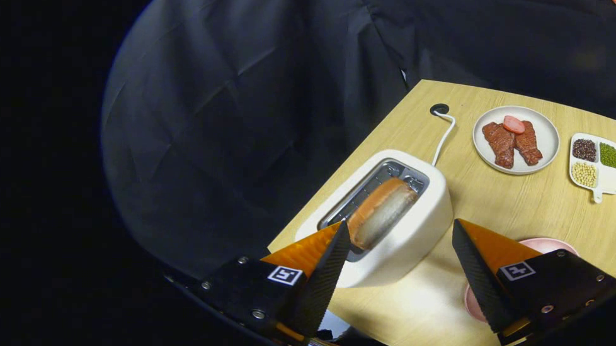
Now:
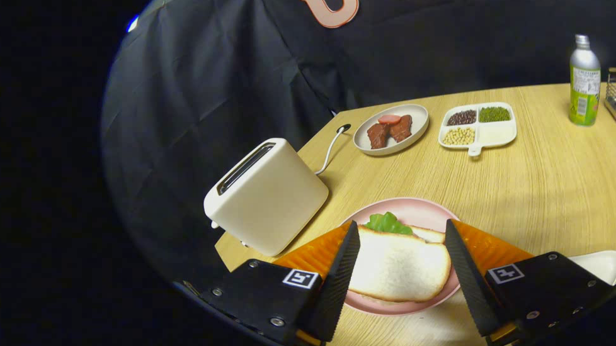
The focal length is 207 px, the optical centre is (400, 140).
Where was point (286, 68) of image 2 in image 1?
[355, 16]
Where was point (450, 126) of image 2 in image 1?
[577, 158]
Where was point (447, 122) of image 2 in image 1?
[573, 151]
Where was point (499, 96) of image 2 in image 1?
[609, 129]
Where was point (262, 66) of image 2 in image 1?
[325, 11]
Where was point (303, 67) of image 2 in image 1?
[377, 17]
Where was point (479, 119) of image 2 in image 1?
[599, 158]
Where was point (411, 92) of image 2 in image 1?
[510, 77]
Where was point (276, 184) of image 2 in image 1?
[426, 231]
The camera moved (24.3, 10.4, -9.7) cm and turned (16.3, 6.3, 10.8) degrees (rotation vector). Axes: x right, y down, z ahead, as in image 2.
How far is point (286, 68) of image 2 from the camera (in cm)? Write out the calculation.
Same point in image 1: (355, 16)
Lens distortion: too large to triangulate
Depth ≈ 93.1 cm
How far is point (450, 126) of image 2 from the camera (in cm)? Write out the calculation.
Same point in image 1: (577, 158)
Lens distortion: too large to triangulate
Depth ≈ 43.9 cm
